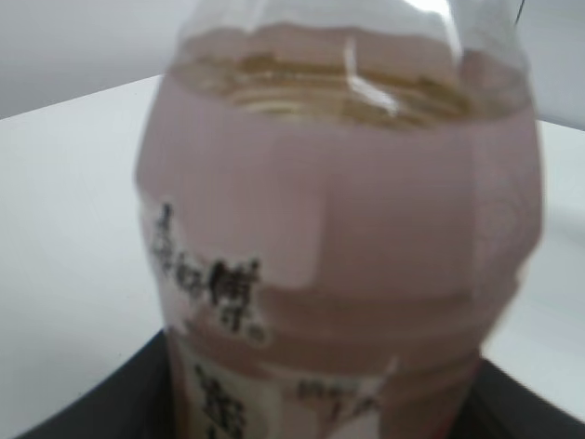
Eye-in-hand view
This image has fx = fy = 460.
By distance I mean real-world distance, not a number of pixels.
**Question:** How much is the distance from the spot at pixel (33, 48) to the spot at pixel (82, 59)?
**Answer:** Somewhere around 2.5 inches.

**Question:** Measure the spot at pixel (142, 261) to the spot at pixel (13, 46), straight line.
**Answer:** That's roughly 15.6 inches.

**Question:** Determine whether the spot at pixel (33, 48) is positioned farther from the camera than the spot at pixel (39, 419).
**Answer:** Yes

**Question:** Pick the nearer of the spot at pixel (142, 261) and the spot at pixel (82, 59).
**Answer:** Looks like the spot at pixel (142, 261).

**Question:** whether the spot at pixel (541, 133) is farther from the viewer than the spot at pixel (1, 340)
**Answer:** Yes

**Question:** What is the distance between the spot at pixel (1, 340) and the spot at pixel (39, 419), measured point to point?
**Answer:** Around 2.2 inches, point to point.

